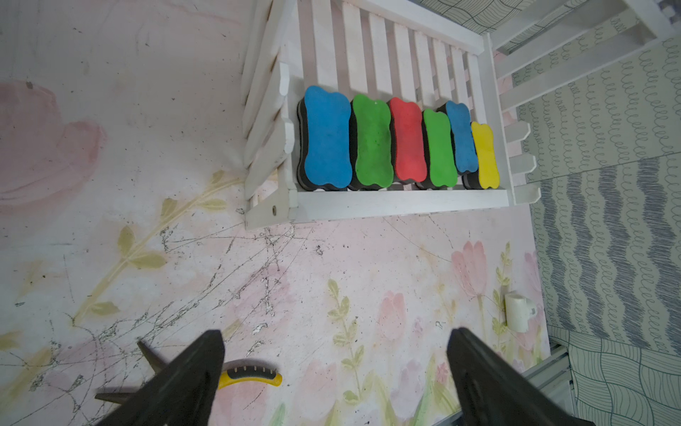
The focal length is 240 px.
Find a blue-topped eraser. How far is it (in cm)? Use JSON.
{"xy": [325, 169], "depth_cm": 17.1}
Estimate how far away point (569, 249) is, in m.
0.59
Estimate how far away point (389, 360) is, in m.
0.35
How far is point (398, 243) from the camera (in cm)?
38.6
